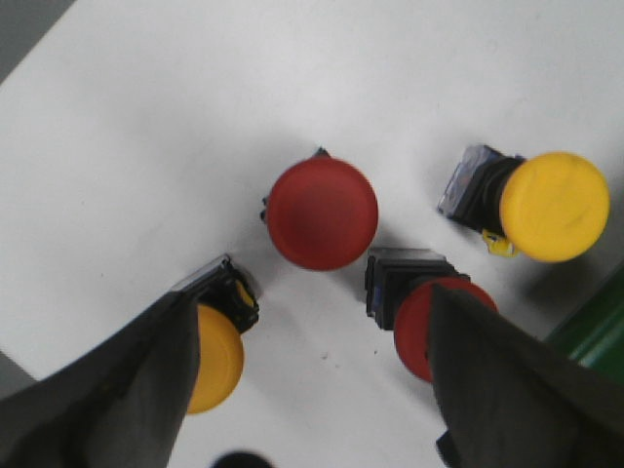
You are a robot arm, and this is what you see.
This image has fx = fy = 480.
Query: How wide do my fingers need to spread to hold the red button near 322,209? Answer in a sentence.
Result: The span of the red button near 322,209 from edge to edge is 3.8 centimetres.
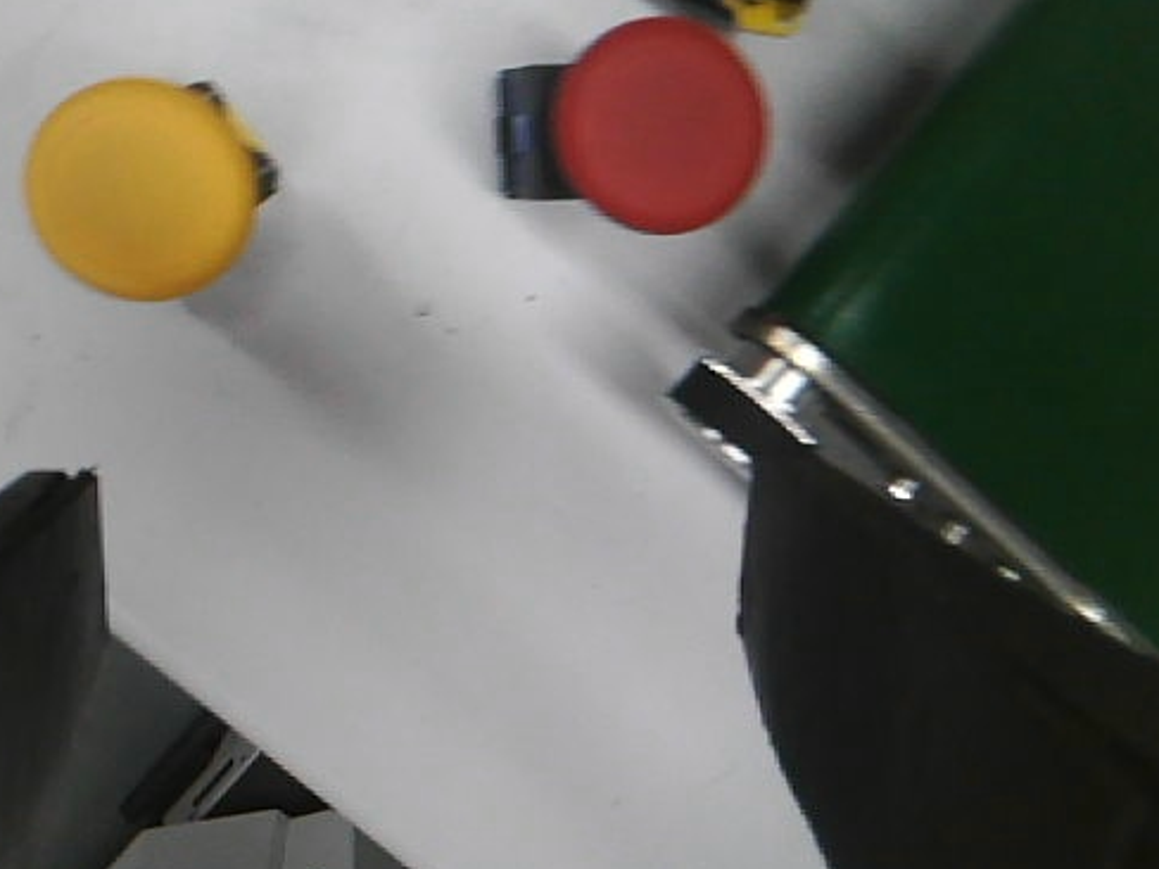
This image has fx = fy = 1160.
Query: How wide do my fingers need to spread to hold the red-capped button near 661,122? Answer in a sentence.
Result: The span of the red-capped button near 661,122 from edge to edge is 3.8 centimetres.
